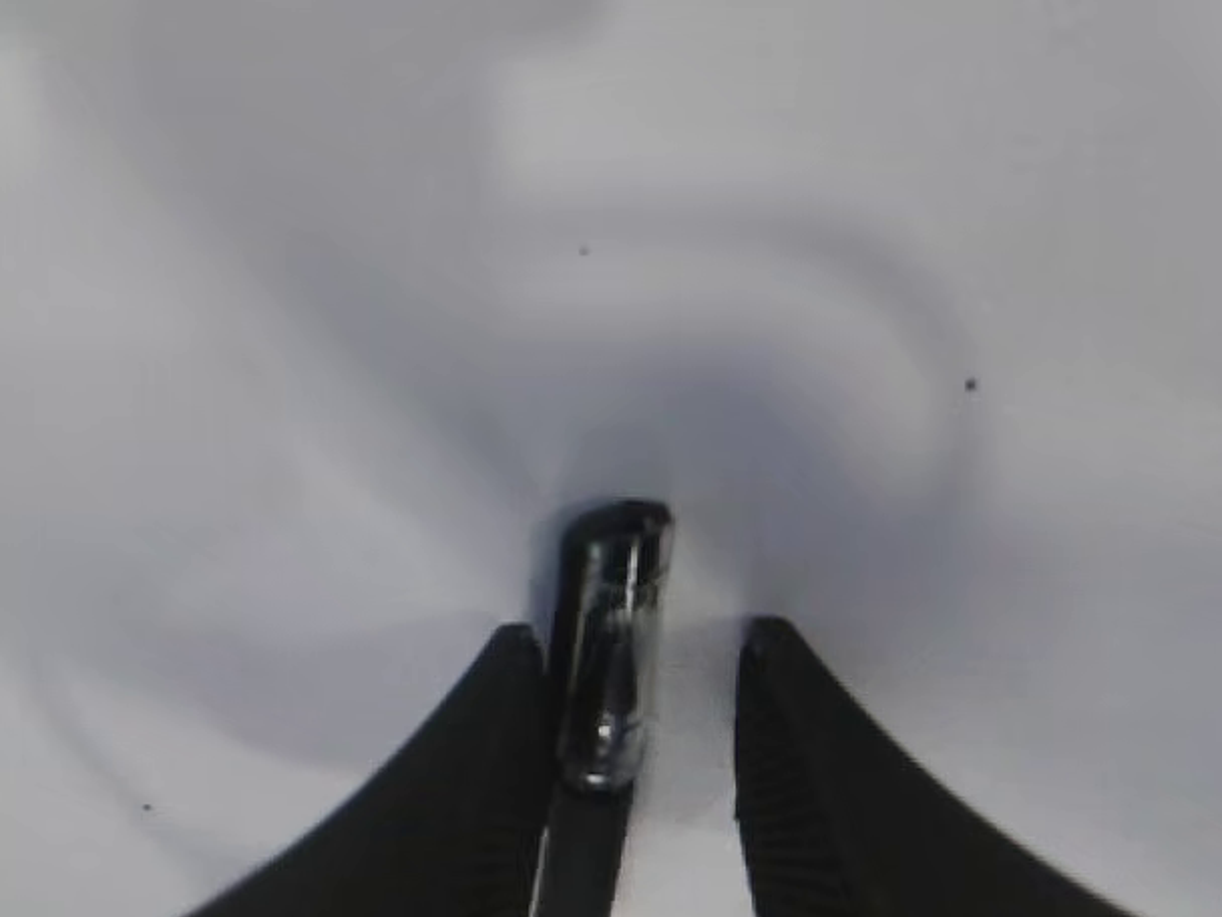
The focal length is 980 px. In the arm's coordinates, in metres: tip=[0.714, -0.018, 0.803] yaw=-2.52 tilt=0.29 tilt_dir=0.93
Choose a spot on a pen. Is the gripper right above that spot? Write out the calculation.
Pen: at (609, 676)
Going straight down, the gripper lands at: (638, 652)
Offset right in the image ≈ -0.001 m
Offset up in the image ≈ 0.004 m
Image right, in the arm's axes = (cos(yaw), sin(yaw)) = (cos(-2.52), sin(-2.52)) = (-0.813, -0.582)
Image up, in the arm's axes = (-sin(yaw), cos(yaw)) = (0.582, -0.813)
Move = offset right * image right + offset up * image up = -0.001 * (-0.813, -0.582) + 0.004 * (0.582, -0.813) = (0.003, -0.003) m
Goal = tip + move = (0.714, -0.018) + (0.003, -0.003) = (0.717, -0.021) m
Distance to move = sqrt(0.003^2 + (-0.003)^2) = 0.004 m
Lined up (within 0.02 m)? 0.004 < 0.02, so yes
